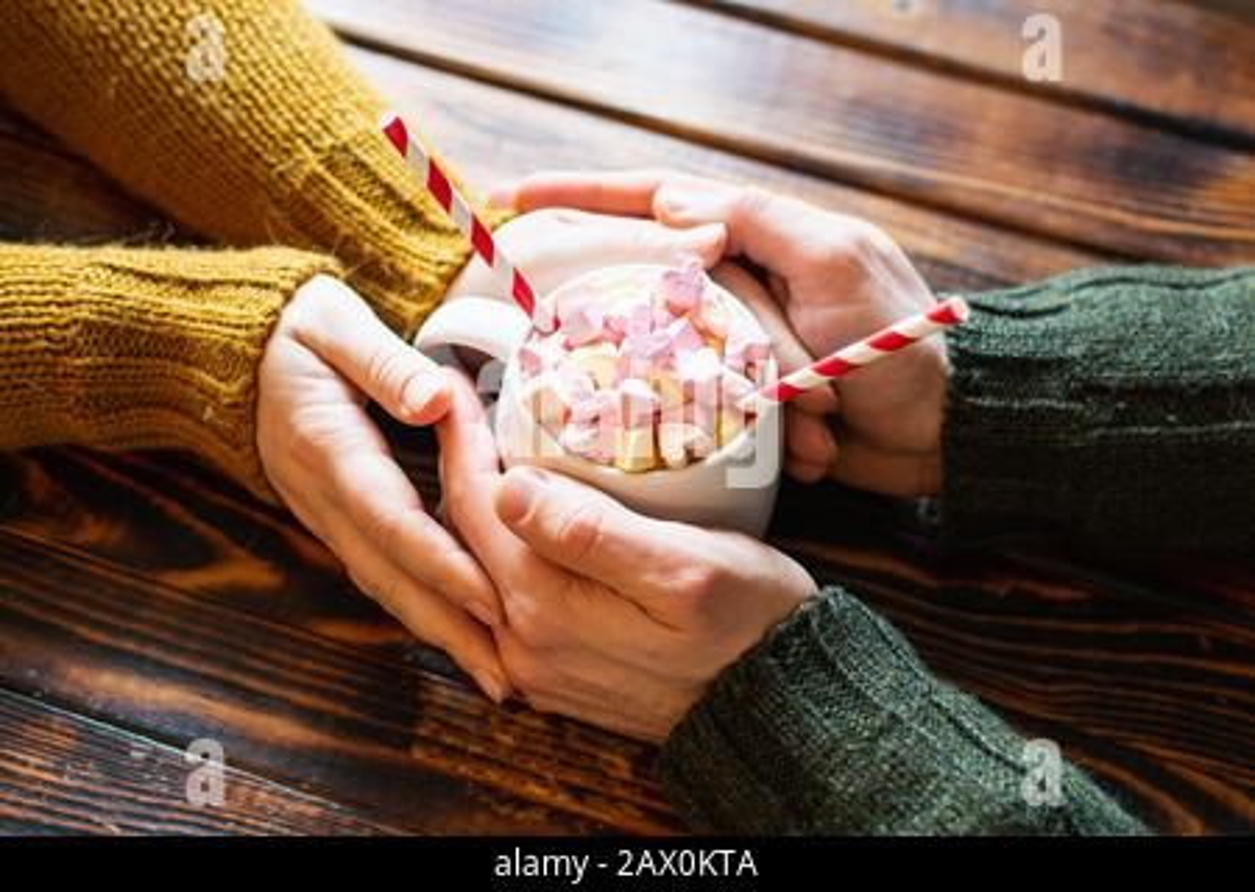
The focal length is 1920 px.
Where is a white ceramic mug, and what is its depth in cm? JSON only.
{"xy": [642, 491], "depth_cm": 61.0}
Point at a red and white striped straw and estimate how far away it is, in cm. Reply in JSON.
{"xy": [860, 355], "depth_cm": 58.7}
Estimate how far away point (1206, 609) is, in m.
0.705
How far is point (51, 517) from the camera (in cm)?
70.5
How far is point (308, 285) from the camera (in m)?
0.680
